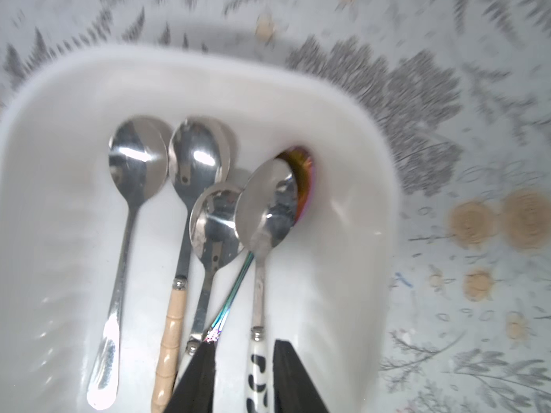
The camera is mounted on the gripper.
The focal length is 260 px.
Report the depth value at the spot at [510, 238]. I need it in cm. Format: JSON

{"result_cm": 19.8}

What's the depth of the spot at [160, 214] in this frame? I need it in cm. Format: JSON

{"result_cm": 15.6}

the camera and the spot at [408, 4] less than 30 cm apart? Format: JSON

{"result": true}

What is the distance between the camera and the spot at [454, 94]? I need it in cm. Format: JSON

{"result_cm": 19.1}

